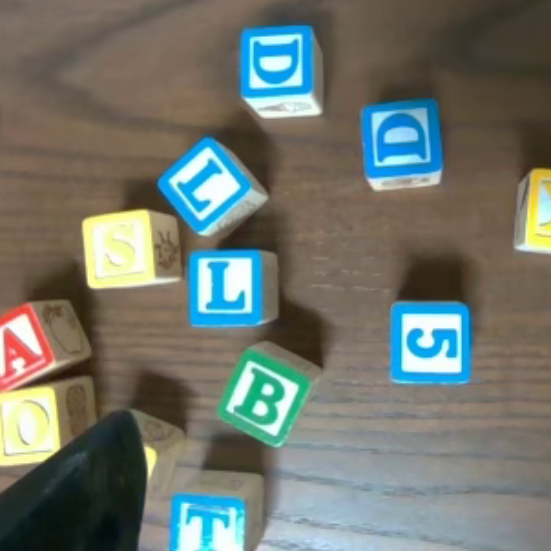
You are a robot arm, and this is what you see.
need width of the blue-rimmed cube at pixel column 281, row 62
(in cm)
3.3
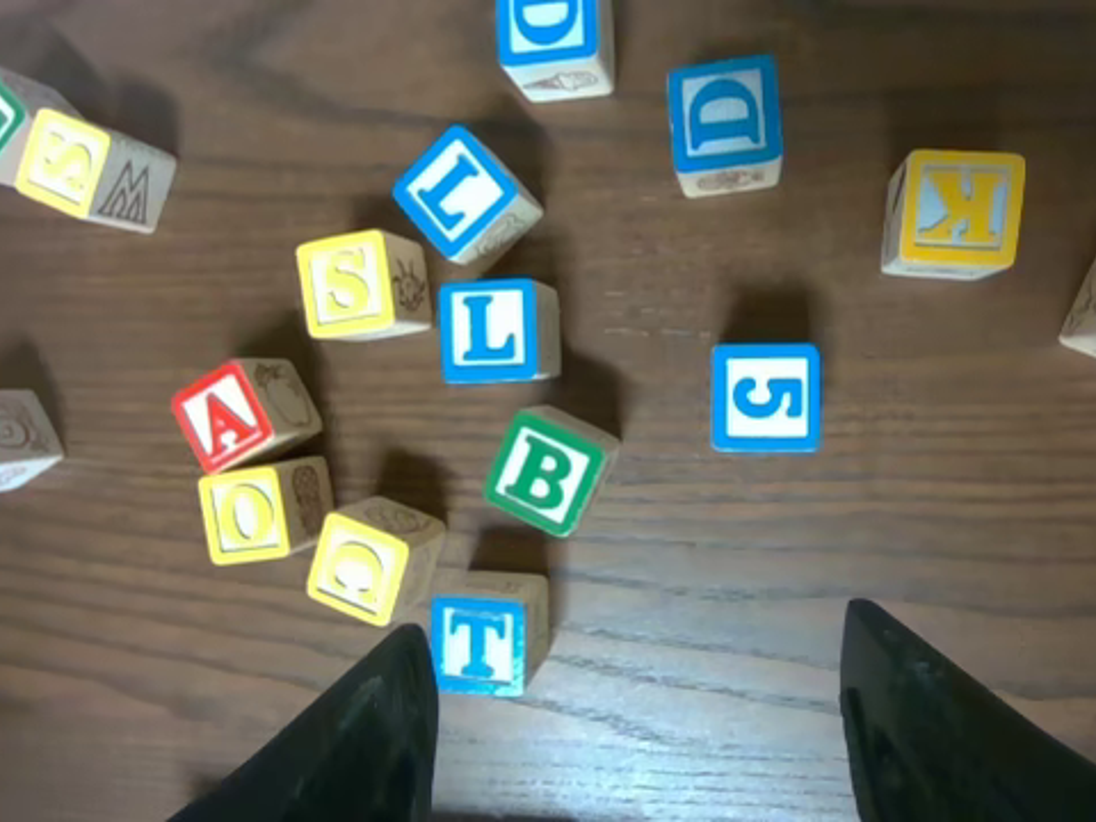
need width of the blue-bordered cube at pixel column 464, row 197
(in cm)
3.7
